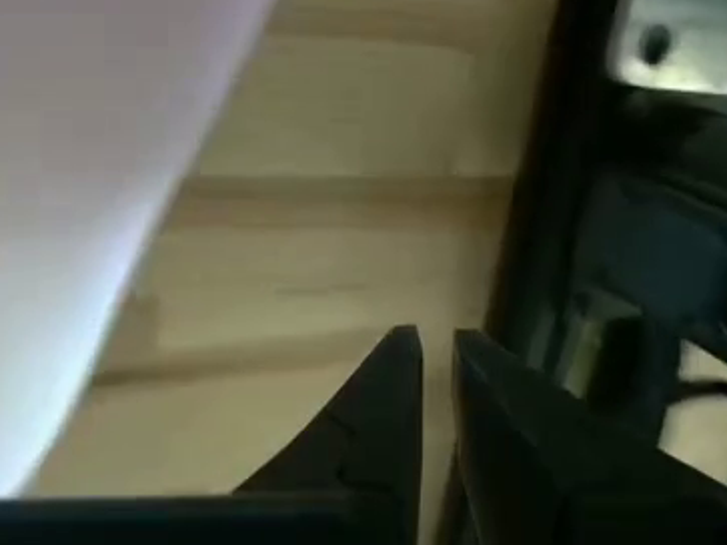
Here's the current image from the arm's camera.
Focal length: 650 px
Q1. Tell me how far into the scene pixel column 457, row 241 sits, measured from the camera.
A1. 18.0 cm

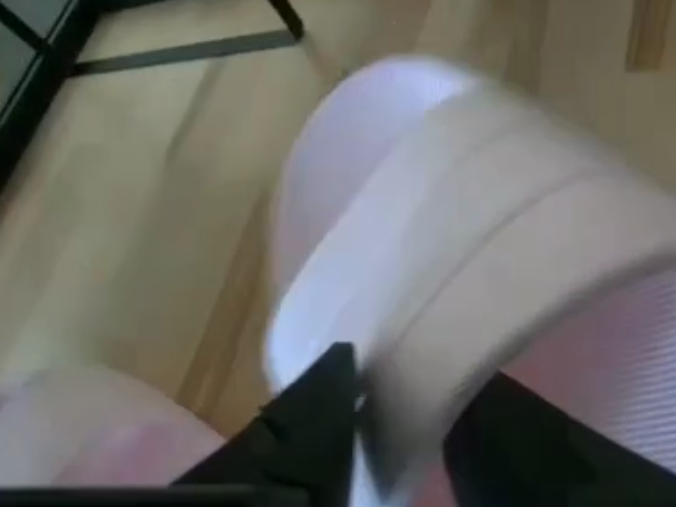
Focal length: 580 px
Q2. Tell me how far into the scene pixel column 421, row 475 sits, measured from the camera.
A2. 8.3 cm

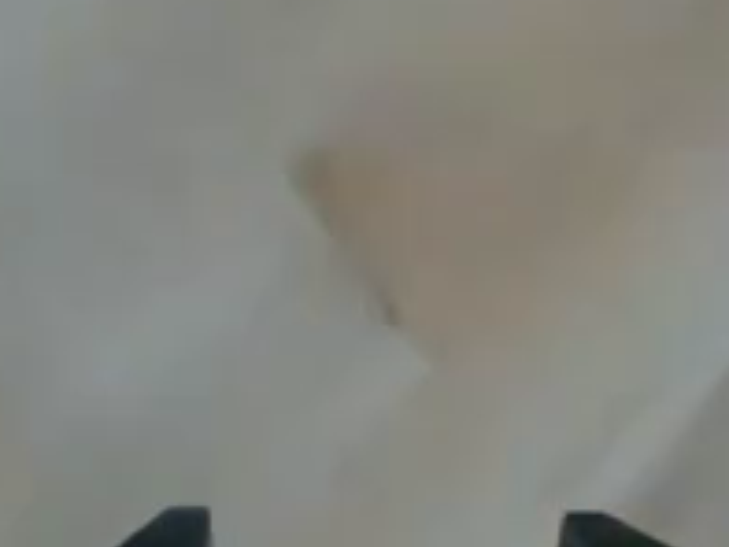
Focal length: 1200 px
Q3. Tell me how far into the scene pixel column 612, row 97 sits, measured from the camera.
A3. 22.2 cm

